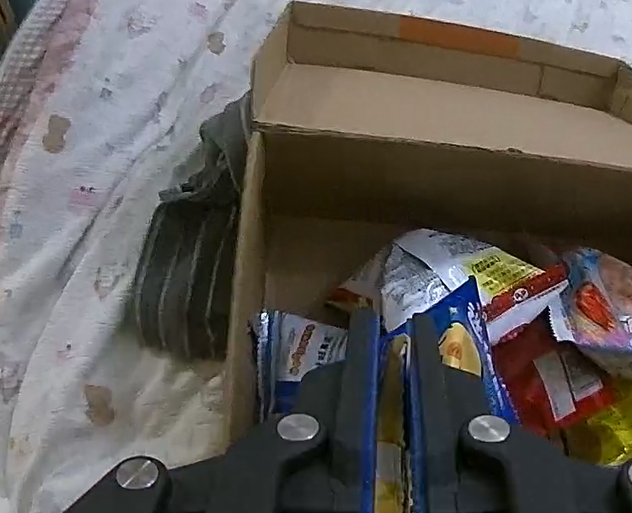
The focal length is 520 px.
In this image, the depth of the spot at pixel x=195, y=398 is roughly 30 cm.
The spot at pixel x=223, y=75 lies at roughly 45 cm from the camera.
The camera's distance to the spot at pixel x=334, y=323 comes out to 31 cm.
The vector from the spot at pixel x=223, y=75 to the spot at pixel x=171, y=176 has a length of 13 cm.
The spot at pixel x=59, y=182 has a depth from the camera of 34 cm.
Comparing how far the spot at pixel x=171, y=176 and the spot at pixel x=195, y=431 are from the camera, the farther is the spot at pixel x=171, y=176.
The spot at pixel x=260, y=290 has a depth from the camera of 29 cm.
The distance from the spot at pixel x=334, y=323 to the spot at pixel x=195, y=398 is 10 cm.
